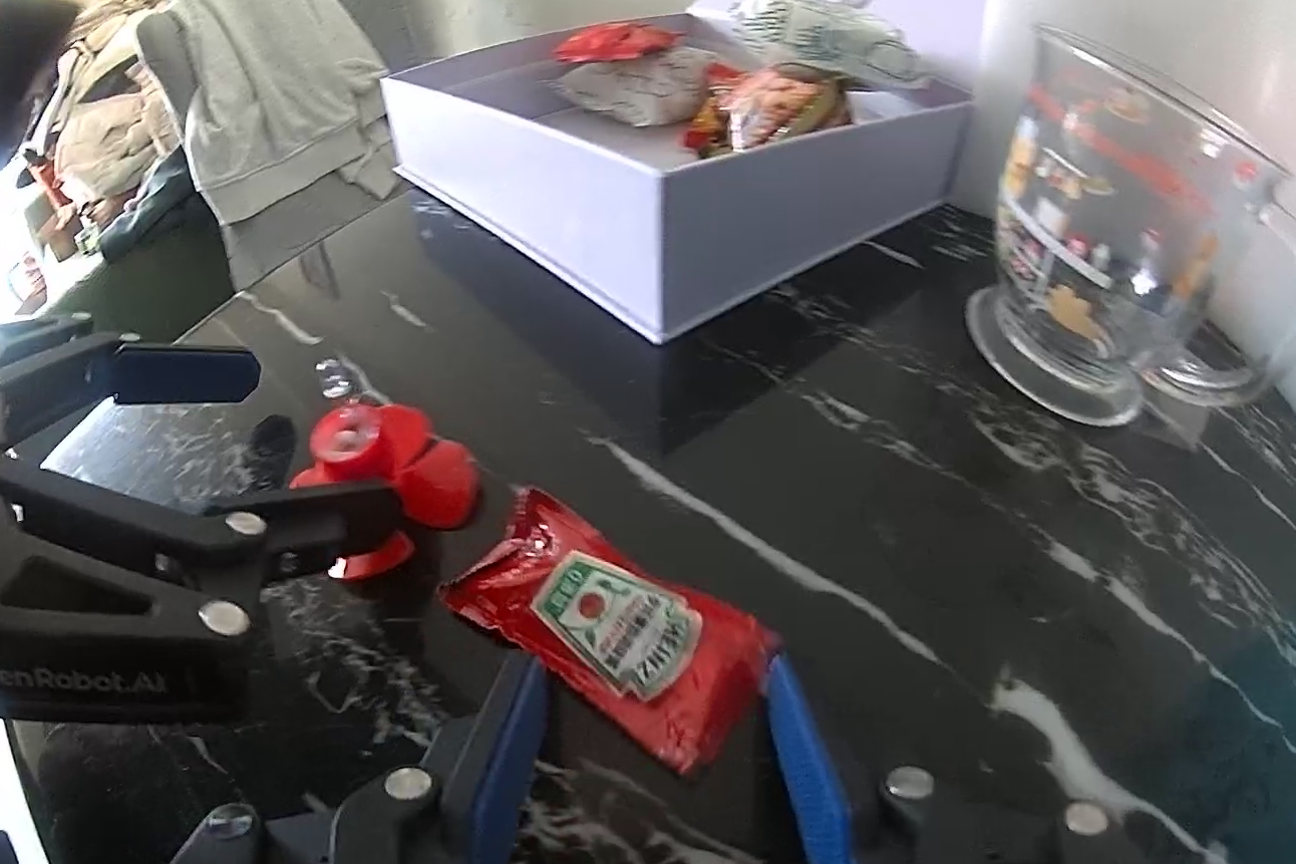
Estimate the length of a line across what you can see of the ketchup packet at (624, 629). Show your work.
Real span: about 6.7 cm
Opposite edges: (502, 541), (742, 714)
Apparent span = sqrt((742 - 502)^2 + (714 - 541)^2) = 296 px
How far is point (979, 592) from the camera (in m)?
0.141
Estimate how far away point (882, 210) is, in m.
0.230
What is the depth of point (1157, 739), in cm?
11.3
